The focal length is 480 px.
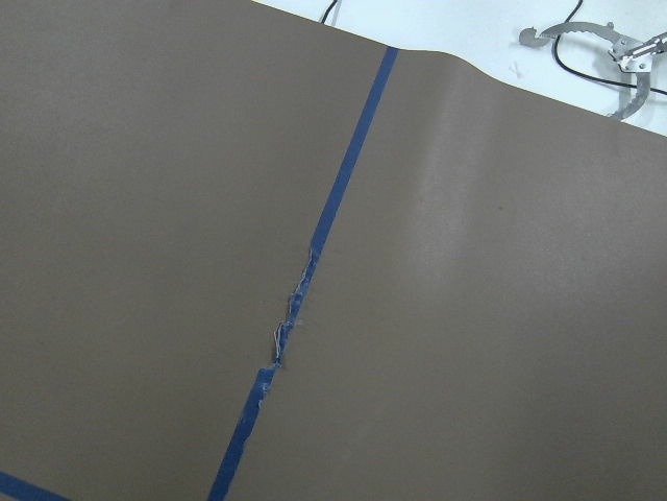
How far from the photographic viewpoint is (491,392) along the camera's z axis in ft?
1.054

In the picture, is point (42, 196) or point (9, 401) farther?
point (42, 196)

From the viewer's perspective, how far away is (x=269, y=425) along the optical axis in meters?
0.305

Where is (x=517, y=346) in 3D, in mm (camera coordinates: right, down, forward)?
(126, 64, 333)

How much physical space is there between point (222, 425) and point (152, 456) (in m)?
0.044

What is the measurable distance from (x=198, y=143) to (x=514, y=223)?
0.814 feet

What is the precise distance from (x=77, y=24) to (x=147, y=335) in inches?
10.85

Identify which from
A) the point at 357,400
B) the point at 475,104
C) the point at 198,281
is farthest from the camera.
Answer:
the point at 475,104

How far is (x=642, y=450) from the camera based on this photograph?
12.38 inches

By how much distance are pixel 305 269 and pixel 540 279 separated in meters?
0.170

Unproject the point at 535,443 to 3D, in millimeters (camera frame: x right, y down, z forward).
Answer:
(129, 122, 312)

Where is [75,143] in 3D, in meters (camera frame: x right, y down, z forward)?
(-0.195, -0.083, 0.365)

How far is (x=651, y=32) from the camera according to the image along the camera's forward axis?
591mm

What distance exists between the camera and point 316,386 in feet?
1.034

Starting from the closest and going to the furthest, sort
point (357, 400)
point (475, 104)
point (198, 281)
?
point (357, 400) → point (198, 281) → point (475, 104)

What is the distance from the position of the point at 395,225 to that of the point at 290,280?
88mm

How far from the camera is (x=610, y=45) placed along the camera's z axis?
1.899 ft

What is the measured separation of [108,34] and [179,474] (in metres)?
0.347

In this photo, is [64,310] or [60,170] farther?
[60,170]

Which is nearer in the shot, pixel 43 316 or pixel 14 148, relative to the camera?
pixel 43 316

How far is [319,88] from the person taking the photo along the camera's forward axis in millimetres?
398

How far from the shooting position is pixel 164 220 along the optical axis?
1.143 ft

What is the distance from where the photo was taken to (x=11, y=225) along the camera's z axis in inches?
13.33
